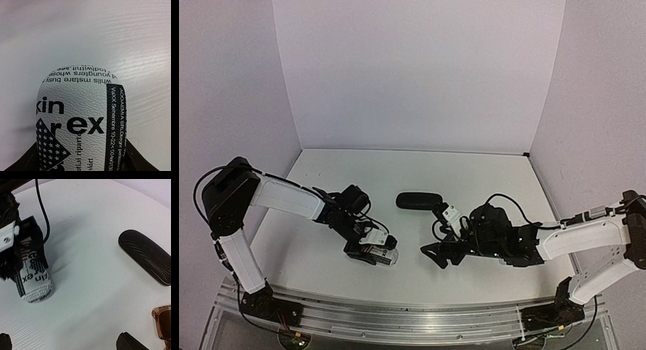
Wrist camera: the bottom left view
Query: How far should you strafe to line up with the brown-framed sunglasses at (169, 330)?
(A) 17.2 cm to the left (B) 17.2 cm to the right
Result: B
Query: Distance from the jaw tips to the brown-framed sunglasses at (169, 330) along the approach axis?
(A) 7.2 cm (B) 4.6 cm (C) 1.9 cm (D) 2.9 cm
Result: B
